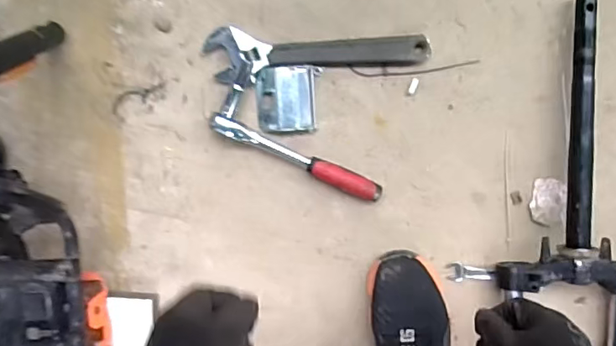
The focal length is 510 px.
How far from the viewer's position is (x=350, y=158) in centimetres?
69.3

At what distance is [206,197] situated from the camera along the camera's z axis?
71.3cm

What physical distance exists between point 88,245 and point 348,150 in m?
0.402

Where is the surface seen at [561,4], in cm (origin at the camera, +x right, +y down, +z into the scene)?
(31.8, -21.1, 63.9)

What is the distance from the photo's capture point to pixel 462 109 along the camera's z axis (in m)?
0.670

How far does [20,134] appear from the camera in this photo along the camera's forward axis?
725 millimetres

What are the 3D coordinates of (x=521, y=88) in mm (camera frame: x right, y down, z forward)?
(276, -109, 656)

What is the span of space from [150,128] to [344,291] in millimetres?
356

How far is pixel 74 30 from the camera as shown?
2.313ft

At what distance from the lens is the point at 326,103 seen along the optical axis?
68.4 centimetres

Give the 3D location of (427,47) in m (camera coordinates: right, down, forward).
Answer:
(0.155, -0.162, 0.657)

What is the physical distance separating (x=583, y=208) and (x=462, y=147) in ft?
0.532

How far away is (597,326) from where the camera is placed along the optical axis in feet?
2.191

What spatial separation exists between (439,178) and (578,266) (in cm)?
19.6

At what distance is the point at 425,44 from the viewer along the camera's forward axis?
2.154 feet

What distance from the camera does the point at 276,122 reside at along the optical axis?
2.236ft

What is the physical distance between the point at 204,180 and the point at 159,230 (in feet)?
0.327

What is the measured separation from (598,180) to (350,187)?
1.061 ft
